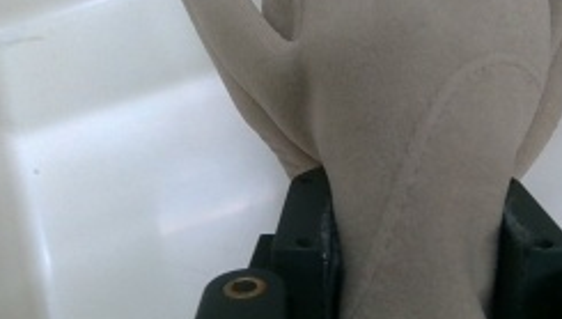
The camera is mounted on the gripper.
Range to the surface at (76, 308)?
17.2 centimeters.

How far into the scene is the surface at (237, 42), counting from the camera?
11.3 centimeters.

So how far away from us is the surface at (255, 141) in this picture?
18.2 centimeters.

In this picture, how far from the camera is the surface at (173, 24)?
20.6 centimeters.

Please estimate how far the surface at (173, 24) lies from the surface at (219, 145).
5.7 centimeters.

